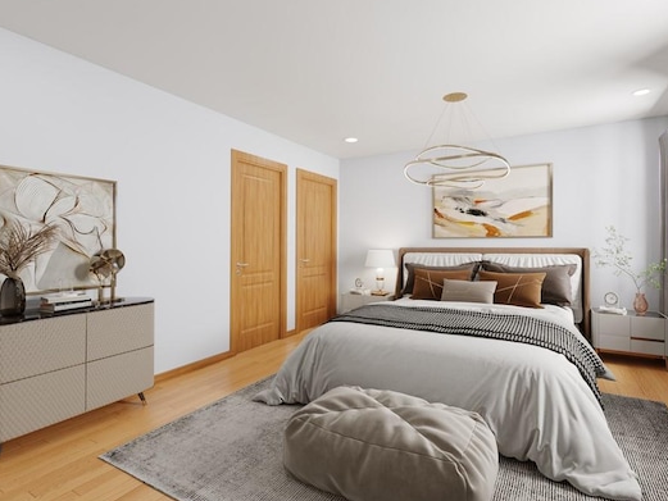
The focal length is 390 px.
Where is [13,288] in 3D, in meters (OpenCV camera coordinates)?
(-1.89, 0.23, 2.40)

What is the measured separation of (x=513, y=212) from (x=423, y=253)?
1.21 metres

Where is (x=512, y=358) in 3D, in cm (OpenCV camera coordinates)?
(103, 62, 222)

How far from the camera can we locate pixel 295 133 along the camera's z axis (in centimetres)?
477

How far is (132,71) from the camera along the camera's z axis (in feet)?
10.4

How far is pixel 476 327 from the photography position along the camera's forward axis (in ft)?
8.79

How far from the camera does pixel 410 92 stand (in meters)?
3.46

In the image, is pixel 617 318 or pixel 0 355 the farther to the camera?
pixel 617 318

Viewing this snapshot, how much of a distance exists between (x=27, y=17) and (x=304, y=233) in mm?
3483

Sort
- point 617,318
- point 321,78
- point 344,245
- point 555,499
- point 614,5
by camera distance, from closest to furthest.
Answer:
point 555,499, point 614,5, point 321,78, point 617,318, point 344,245

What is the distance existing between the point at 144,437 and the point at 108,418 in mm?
506

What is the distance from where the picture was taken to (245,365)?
155 inches

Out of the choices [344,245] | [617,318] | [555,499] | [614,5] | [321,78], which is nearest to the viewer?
[555,499]

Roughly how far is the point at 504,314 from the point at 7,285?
3385 mm

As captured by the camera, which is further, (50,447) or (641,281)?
(641,281)

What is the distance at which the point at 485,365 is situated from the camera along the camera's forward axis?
2.24 metres

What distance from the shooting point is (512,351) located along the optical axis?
2268 millimetres

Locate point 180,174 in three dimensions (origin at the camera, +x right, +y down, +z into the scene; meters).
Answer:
(-1.41, -0.70, 3.69)

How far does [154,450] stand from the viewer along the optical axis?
7.59 ft

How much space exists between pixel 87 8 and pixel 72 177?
1.13 m

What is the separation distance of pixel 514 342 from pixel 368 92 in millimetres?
2393

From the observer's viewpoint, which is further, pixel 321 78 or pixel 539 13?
pixel 321 78

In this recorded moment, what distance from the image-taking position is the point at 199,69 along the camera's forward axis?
3106mm
